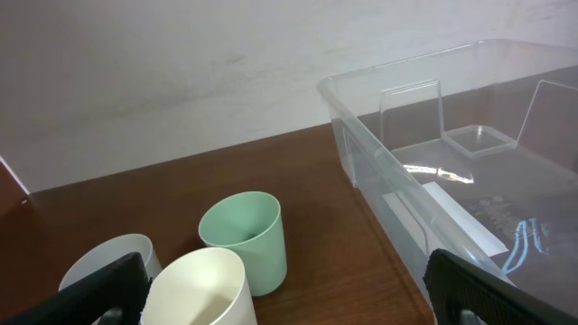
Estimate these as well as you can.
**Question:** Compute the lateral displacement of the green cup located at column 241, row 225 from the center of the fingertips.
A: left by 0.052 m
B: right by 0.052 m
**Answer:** A

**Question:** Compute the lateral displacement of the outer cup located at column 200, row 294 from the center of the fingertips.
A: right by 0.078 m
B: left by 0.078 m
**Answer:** B

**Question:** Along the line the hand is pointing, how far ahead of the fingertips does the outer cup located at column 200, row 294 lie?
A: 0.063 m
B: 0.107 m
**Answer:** B

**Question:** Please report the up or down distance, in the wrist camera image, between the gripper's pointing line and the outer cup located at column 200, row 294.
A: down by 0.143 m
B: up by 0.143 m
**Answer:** A

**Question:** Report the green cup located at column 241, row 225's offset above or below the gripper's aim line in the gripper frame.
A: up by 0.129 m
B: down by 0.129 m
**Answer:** B

